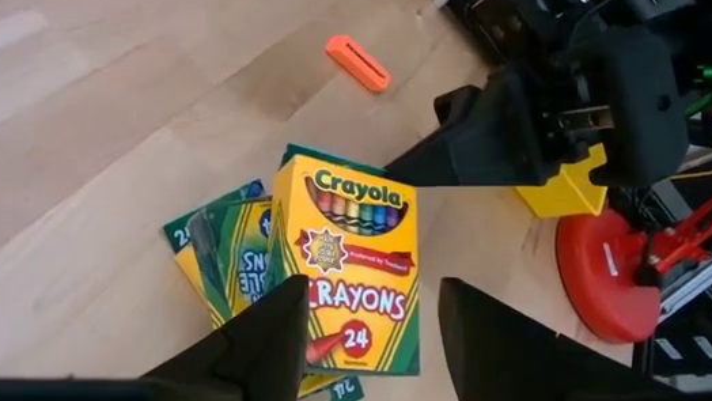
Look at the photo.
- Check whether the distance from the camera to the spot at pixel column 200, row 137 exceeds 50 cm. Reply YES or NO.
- NO
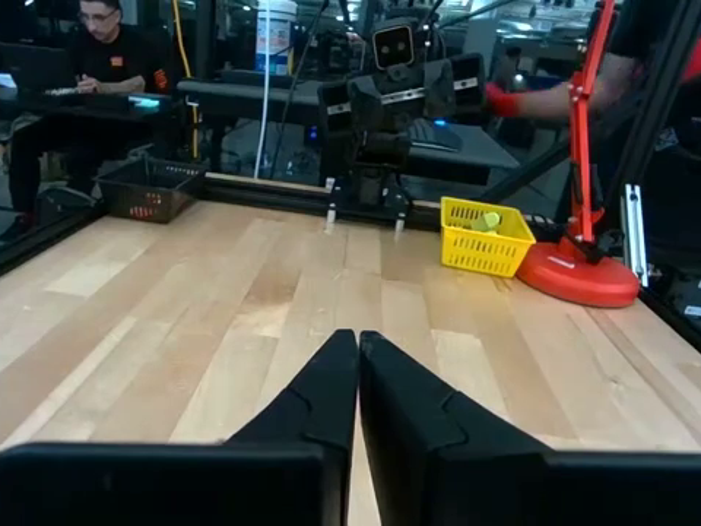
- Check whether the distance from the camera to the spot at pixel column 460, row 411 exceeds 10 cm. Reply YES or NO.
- NO
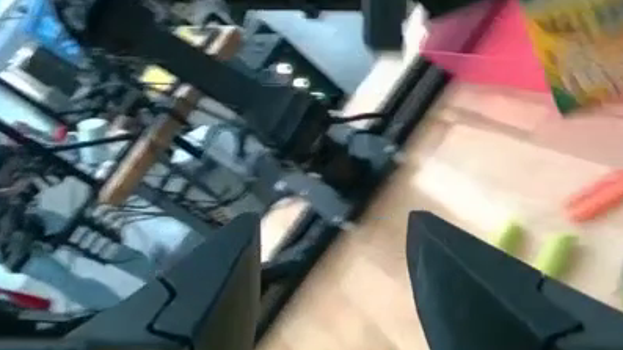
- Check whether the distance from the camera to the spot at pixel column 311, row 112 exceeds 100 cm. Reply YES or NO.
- NO
